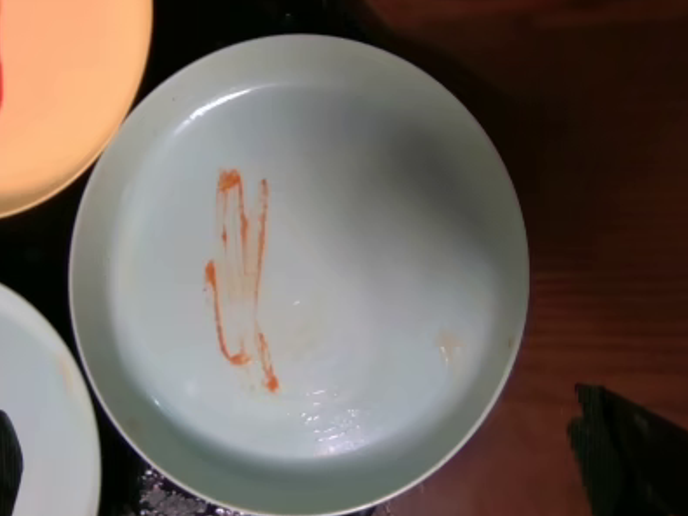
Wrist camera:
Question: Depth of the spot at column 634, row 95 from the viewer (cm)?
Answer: 25 centimeters

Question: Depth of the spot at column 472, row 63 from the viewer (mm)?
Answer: 251 millimeters

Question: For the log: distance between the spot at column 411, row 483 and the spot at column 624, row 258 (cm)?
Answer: 13 centimeters

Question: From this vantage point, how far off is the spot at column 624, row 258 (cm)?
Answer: 24 centimeters

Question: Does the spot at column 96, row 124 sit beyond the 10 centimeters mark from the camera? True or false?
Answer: True

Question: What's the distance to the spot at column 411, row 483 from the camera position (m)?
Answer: 0.20 meters

